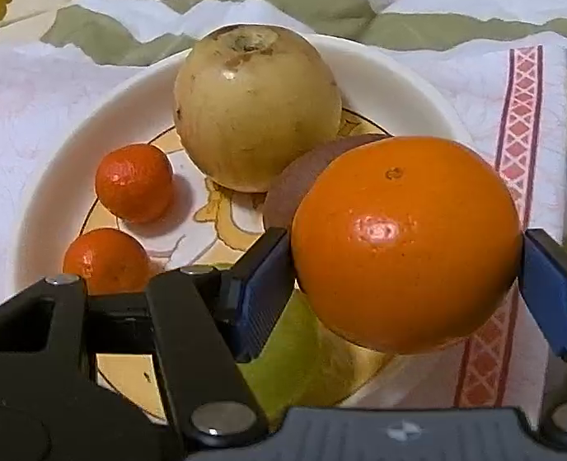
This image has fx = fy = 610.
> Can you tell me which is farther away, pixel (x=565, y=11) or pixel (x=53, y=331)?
That would be pixel (x=565, y=11).
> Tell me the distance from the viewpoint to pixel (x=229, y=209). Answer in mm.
270 mm.
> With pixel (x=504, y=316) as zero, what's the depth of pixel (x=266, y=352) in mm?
-30 mm, approximately.
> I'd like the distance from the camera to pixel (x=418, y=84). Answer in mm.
Estimated at 244 mm.
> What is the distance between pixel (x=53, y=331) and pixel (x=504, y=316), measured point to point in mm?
They're about 169 mm apart.
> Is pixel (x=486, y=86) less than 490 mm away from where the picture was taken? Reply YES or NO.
YES
